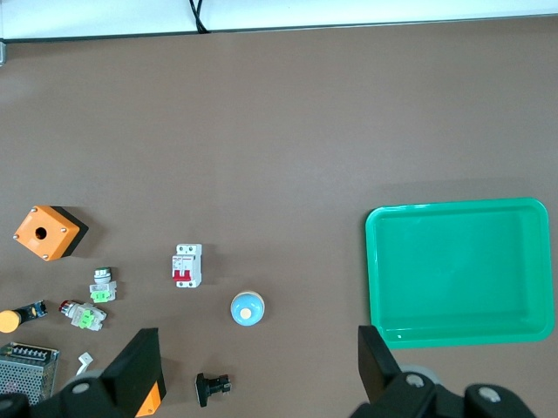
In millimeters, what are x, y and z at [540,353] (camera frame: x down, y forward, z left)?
(272, 637, -493)

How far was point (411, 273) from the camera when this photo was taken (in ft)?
2.109

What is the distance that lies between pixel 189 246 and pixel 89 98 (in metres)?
0.359

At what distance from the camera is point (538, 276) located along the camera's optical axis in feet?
2.043

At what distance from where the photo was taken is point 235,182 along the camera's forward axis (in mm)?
653

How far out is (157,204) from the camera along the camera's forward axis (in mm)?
658

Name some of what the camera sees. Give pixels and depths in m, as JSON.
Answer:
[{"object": "green tray", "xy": [377, 279], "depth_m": 0.625}]

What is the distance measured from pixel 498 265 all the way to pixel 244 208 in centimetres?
49.6

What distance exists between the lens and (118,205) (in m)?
0.660

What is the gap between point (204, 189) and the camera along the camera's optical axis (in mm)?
655

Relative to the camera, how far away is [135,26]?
2.141 feet

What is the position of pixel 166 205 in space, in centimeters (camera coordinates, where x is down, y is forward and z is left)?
(-0.9, 65.7, 22.3)

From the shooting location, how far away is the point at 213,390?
25.01 inches

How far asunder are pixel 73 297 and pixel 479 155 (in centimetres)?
83.8

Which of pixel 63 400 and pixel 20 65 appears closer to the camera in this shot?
pixel 63 400

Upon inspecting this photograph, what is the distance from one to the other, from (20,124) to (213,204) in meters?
0.417
